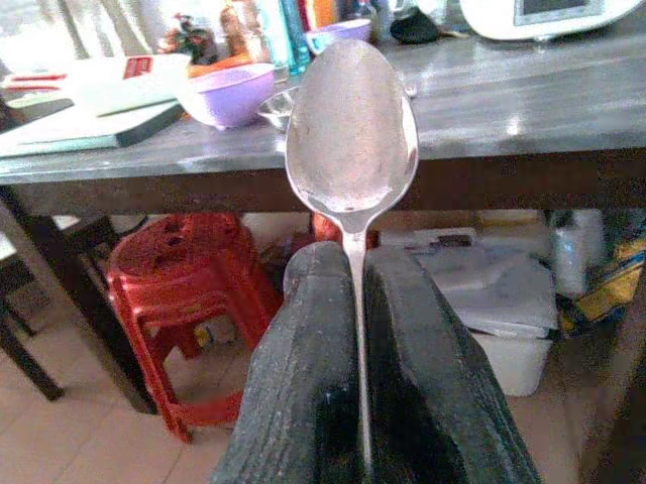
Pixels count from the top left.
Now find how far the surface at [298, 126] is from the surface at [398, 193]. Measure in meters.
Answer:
The distance is about 0.04 m.
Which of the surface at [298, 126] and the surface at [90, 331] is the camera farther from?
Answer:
The surface at [90, 331] is the farther one.
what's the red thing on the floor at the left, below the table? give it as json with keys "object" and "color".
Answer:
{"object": "plastic stools, stacked", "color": "red"}
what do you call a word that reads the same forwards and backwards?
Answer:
it's called a palindrome.
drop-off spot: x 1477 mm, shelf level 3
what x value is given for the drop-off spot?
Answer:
1477 mm
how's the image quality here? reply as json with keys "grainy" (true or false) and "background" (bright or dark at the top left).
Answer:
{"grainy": true, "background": "bright"}
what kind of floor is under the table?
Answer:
a tiled floor
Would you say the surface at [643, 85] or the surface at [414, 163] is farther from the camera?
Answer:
My answer is the surface at [643, 85].
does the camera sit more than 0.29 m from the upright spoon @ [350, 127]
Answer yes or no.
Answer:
No
